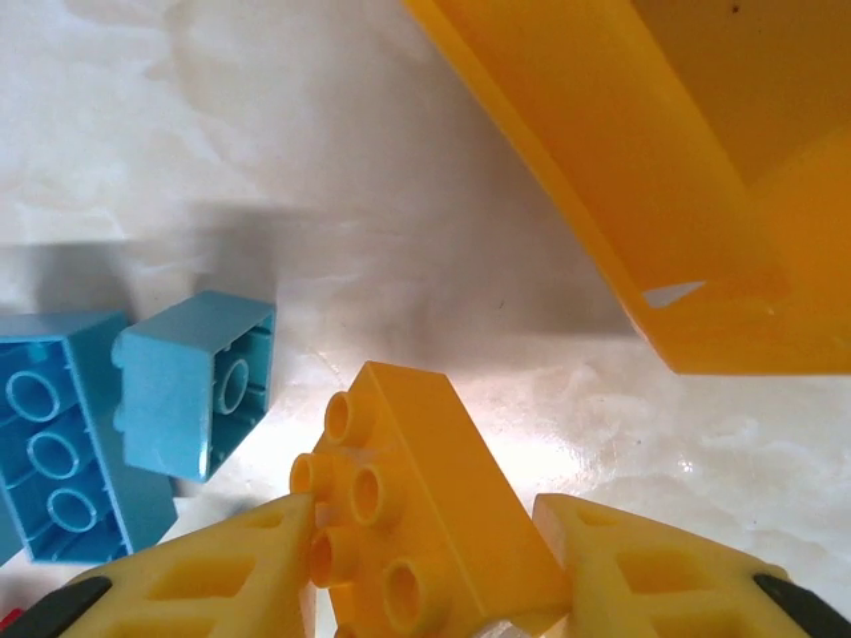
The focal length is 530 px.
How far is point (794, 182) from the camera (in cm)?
10.4
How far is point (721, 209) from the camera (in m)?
0.071
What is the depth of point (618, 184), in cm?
7.7
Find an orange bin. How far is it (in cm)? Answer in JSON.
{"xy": [684, 125], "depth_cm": 6.7}
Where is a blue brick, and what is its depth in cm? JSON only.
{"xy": [196, 362], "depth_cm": 10.2}
